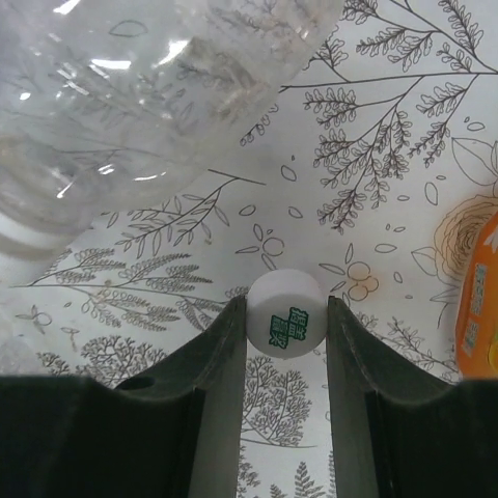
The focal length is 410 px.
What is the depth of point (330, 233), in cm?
16.0
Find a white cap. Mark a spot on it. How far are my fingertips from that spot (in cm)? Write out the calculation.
Where the fingertips would meet: at (289, 306), depth ≈ 14.9 cm
White cap: at (286, 301), depth ≈ 13.5 cm
Ahead = object depth - fingertip depth = 13.5 - 14.9 = -1.4 cm
Right of the fingertips ≈ -0.1 cm
Down from the fingertips ≈ -0.3 cm
Distance = √(ahead² + right² + down²) = √((-1.4)² + (-0.1)² + (-0.3)²) = 1.4 cm
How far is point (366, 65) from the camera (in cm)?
13.9
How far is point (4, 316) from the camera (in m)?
0.159
